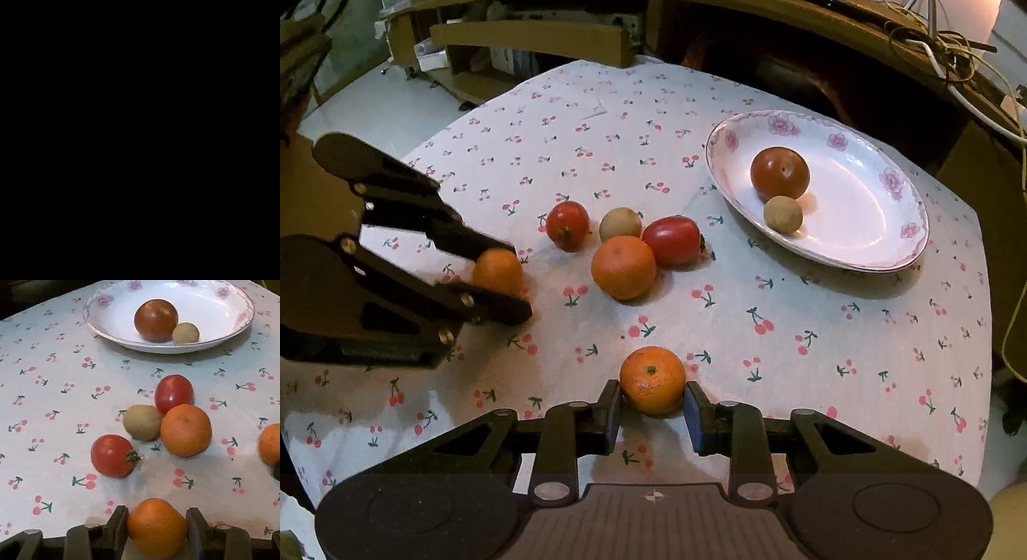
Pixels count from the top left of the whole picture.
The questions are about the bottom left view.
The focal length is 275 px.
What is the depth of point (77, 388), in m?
0.239
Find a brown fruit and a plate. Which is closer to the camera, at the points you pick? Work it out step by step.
Brown fruit: pixel (142, 422), depth ≈ 18.9 cm
Plate: pixel (229, 303), depth ≈ 28.2 cm
Depths: 18.9 < 28.2
Answer: brown fruit
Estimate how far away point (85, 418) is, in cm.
21.8
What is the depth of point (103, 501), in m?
0.177
